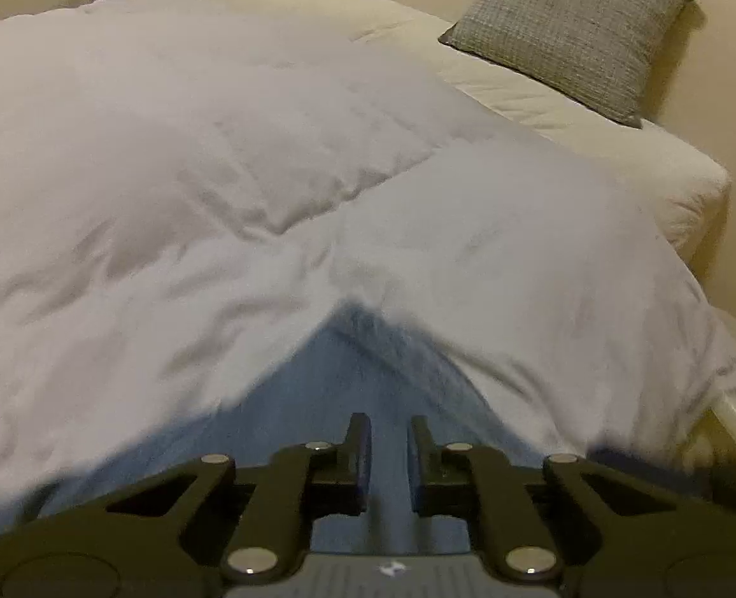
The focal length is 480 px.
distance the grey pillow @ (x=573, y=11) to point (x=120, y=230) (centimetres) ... 86
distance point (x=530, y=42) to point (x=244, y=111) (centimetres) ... 58
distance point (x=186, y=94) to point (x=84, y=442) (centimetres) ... 47
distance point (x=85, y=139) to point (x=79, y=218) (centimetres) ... 11
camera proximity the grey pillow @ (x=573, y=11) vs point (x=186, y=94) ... point (x=186, y=94)
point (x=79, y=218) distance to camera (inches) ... 14
